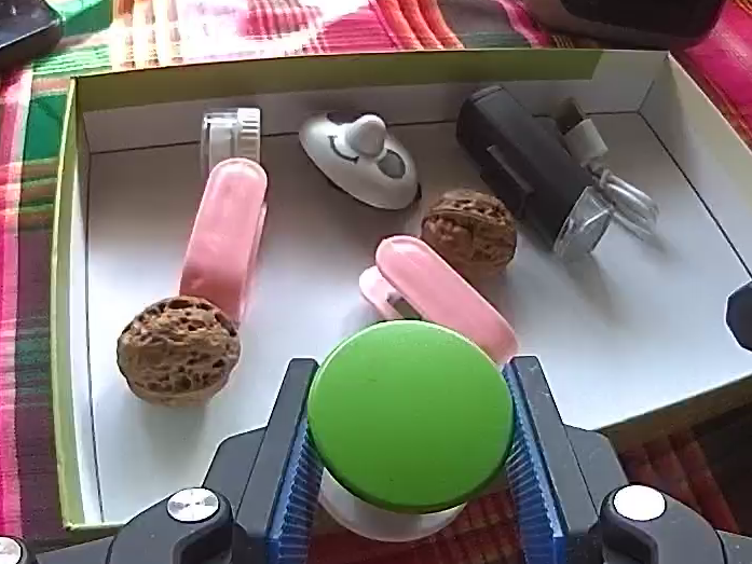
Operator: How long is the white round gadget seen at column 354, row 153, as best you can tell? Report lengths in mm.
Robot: 40 mm
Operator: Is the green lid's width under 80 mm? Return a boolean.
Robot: true
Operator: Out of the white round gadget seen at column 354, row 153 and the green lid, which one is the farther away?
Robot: the white round gadget
